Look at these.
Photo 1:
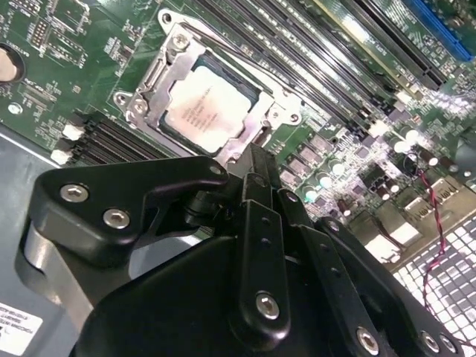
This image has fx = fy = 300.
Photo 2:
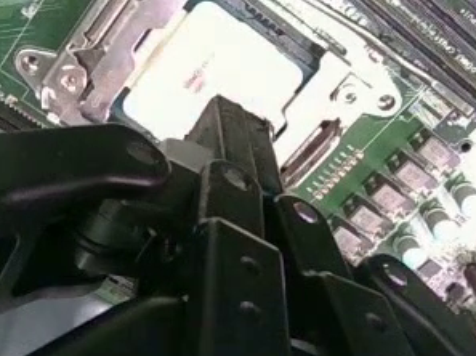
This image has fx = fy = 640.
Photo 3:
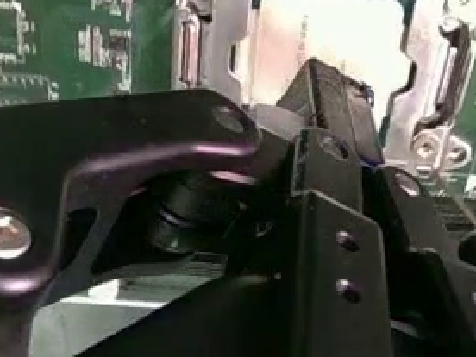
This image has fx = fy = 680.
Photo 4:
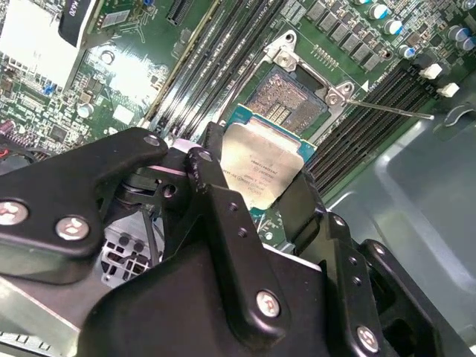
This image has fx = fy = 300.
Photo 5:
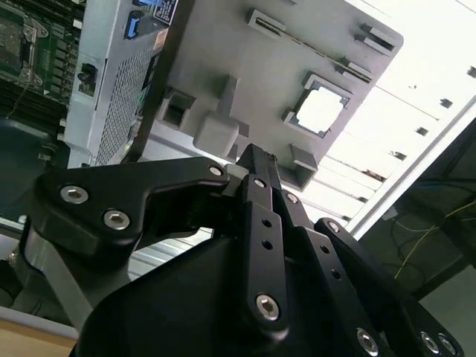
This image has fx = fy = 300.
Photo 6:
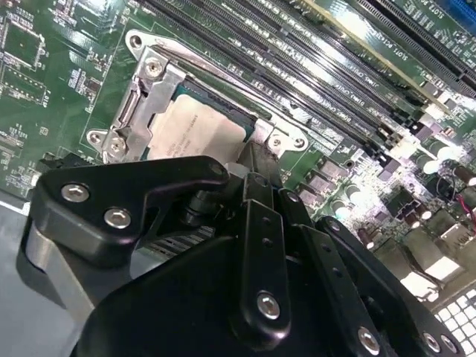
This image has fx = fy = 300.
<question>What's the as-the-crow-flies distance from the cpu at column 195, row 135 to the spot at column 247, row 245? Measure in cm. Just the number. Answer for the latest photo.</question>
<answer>8.6</answer>
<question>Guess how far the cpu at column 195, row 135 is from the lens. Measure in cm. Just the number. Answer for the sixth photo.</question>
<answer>15.0</answer>
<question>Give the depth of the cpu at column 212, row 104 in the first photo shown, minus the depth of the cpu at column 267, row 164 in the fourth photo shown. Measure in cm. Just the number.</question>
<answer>3.3</answer>
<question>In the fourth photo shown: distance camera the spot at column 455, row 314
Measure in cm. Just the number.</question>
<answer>14.4</answer>
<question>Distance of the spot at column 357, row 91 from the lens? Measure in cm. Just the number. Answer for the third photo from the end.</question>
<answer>21.6</answer>
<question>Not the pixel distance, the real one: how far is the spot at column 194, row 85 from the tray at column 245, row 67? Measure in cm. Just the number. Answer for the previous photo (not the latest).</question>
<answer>6.2</answer>
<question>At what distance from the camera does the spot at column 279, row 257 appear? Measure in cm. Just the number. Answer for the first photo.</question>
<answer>7.9</answer>
